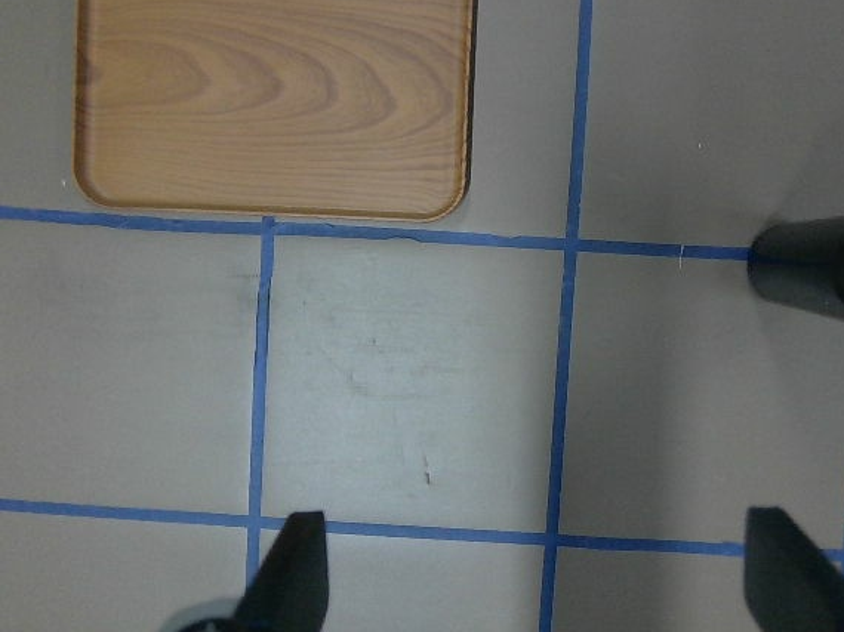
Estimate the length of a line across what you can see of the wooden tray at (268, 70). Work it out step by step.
Physical size ≈ 30.9 cm
Edge pixels: (77, 64), (470, 79)
Size in pixels = sqrt((470 - 77)^2 + (79 - 64)^2) = 393 px
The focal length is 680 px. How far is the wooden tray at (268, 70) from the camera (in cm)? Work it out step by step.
Depth = focal length * physical size / size in pixels = 680 * 30.9 / 393 = 53.5 cm
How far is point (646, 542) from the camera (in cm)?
55.1
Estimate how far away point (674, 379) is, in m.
0.55
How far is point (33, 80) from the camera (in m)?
0.54
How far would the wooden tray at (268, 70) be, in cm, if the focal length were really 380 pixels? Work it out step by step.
Depth = focal length * physical size / size in pixels = 380 * 30.9 / 393 = 29.9 cm
